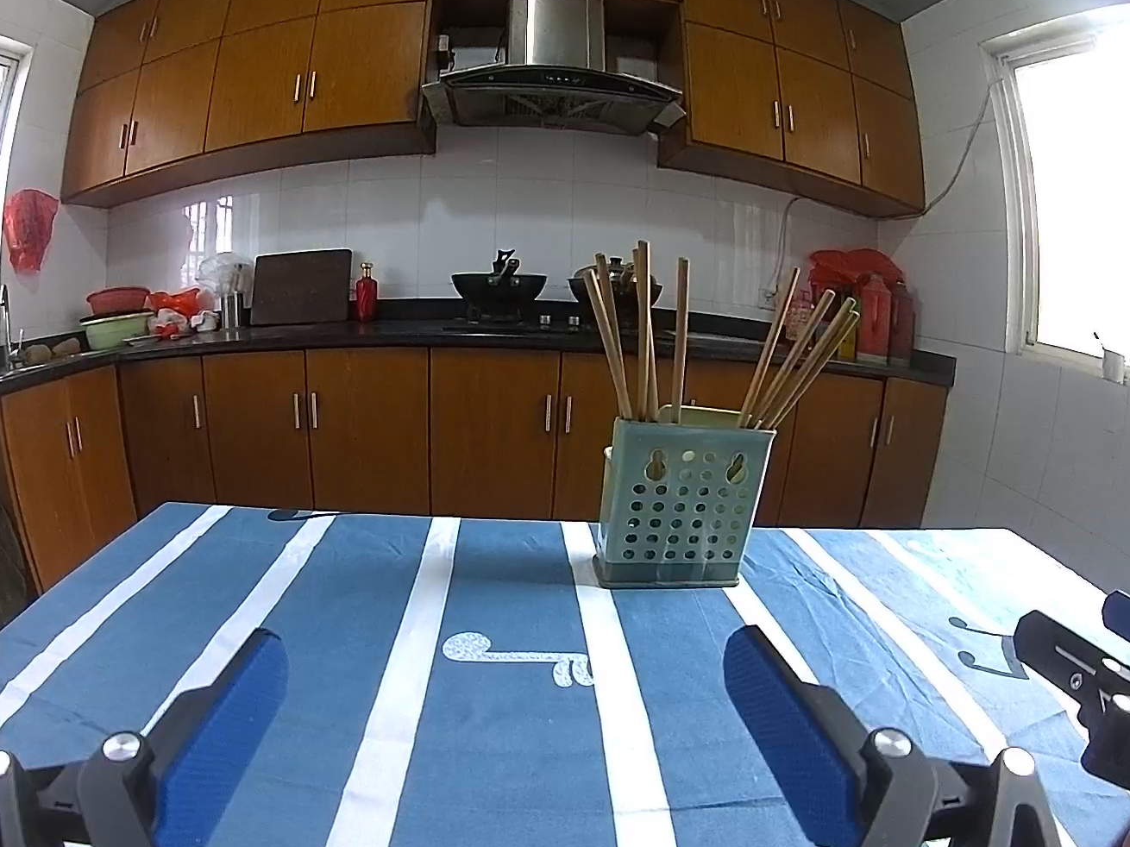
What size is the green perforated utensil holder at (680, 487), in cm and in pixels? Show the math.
Physical span ≈ 15.5 cm
Edges: (673, 585), (694, 407)
Span in the image = √((694 - 673)² + (585 - 407)²) = 179 px
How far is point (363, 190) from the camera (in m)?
1.833
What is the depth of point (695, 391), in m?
1.534
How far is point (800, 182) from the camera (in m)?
1.624
